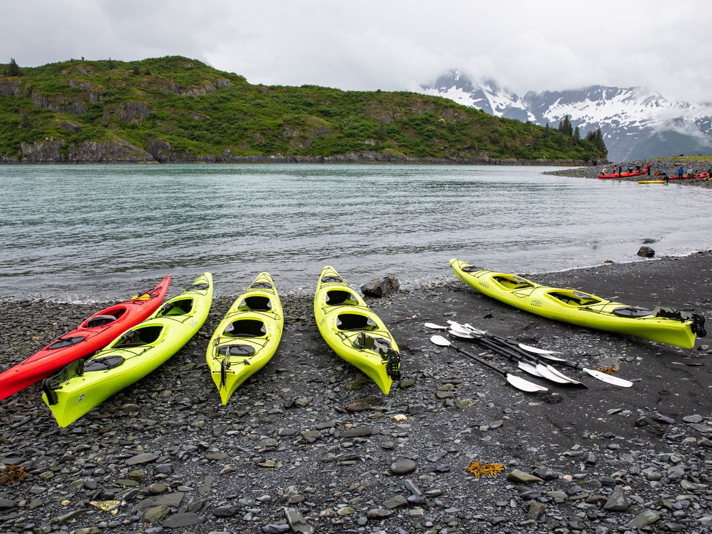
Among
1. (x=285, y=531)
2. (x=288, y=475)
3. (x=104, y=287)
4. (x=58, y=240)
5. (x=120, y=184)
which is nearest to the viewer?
(x=285, y=531)

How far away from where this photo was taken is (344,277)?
18790mm

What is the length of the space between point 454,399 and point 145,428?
5.72 metres

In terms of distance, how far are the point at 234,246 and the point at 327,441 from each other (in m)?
18.6

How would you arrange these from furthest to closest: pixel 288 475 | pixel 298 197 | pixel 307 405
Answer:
pixel 298 197 → pixel 307 405 → pixel 288 475

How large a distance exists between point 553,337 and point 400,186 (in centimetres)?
5619

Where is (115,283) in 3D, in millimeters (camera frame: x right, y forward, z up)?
(-9821, 17269, -679)

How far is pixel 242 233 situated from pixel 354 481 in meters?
23.6

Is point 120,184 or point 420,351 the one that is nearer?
point 420,351

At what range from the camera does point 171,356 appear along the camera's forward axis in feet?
34.3

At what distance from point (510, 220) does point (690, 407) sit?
28597 millimetres

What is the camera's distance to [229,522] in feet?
17.6

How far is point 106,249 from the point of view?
74.8 ft

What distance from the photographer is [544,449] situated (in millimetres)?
6766

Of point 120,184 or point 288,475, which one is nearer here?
point 288,475

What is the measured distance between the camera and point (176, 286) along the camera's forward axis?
1707 centimetres

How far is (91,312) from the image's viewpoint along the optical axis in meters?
13.8

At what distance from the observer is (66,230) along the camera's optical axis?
27570 millimetres

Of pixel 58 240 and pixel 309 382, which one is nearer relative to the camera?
pixel 309 382

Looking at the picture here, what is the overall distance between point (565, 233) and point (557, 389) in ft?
78.2

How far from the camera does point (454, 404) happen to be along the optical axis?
8.27m

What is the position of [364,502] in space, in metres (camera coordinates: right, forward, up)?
(0.11, 5.71, -3.13)

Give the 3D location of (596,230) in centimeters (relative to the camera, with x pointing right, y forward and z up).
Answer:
(1687, 3066, 254)
